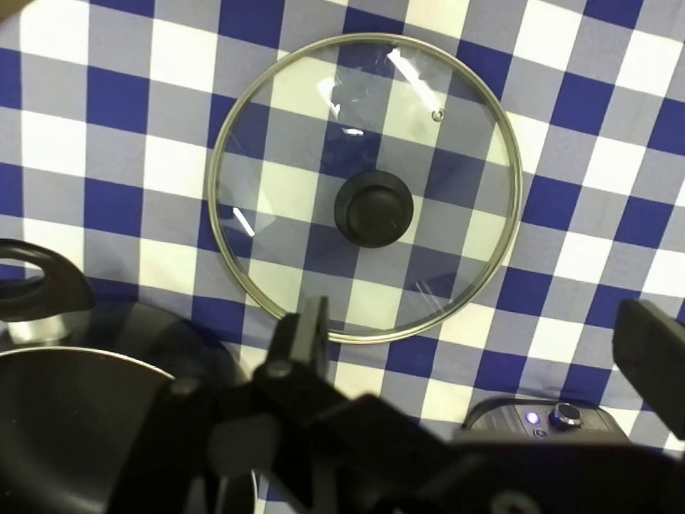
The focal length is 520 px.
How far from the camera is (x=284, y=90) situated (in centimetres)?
40.8

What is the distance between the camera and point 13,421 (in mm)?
472

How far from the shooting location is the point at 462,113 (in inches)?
16.28

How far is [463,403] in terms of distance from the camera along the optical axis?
497mm

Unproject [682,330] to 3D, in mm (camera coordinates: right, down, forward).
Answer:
(88, 19, 131)

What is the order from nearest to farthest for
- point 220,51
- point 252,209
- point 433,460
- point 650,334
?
1. point 433,460
2. point 650,334
3. point 220,51
4. point 252,209

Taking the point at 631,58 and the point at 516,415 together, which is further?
the point at 516,415

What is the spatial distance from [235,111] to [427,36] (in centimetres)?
15.9

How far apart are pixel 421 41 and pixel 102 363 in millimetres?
379

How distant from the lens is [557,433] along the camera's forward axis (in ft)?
1.429

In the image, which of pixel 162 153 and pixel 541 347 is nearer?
pixel 162 153

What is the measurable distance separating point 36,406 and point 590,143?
1.732ft

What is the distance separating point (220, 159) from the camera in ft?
1.388

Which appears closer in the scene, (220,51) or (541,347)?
(220,51)

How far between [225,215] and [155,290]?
9.3 centimetres

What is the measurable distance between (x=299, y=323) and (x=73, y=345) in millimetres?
281

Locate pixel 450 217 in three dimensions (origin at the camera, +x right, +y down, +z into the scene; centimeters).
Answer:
(9.2, -3.4, 43.8)

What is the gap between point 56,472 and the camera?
494 millimetres

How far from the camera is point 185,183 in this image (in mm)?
432

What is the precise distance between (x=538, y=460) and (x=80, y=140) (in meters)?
0.430

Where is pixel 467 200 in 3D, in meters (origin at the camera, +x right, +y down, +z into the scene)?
(0.105, -0.047, 0.435)

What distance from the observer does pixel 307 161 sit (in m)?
0.425

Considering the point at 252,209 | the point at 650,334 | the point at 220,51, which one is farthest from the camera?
the point at 252,209
